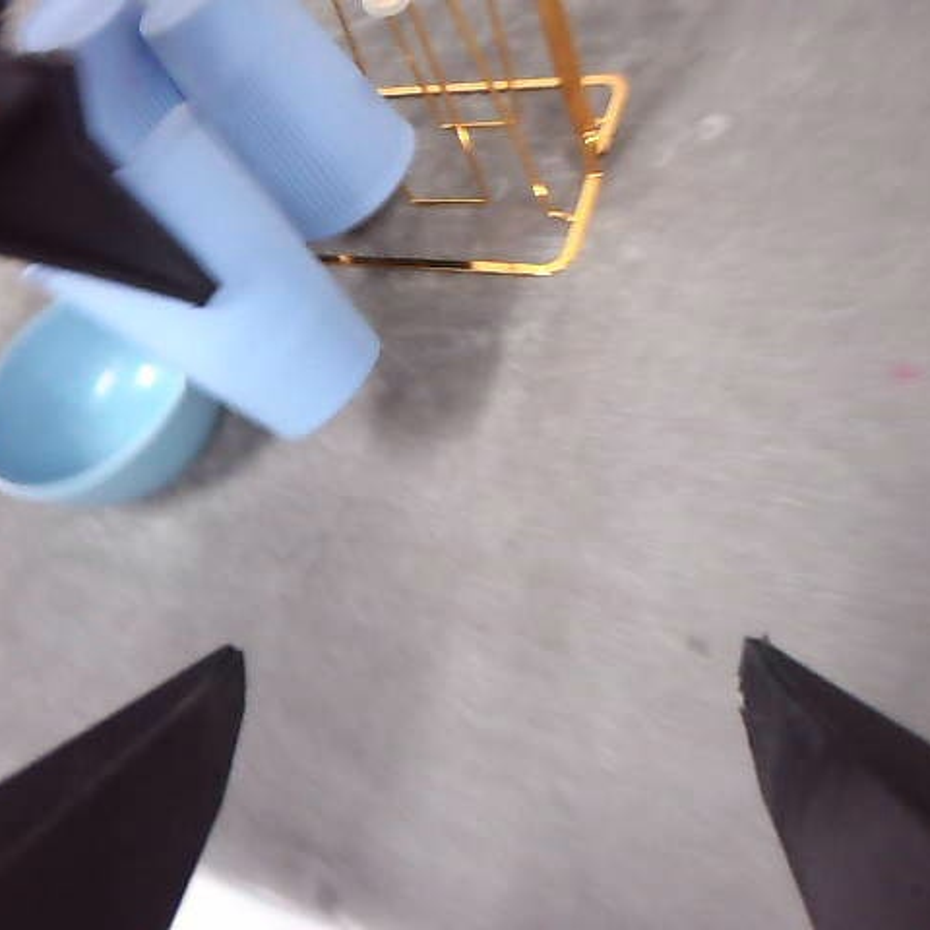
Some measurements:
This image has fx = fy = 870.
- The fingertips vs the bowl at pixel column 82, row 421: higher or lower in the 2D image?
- lower
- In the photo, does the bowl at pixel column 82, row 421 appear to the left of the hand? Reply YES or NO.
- YES
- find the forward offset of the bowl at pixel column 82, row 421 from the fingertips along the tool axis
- 32.3 cm
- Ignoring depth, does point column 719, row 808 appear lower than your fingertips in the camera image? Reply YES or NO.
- YES
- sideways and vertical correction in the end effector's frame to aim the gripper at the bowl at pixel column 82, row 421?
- left by 21.0 cm, down by 7.1 cm
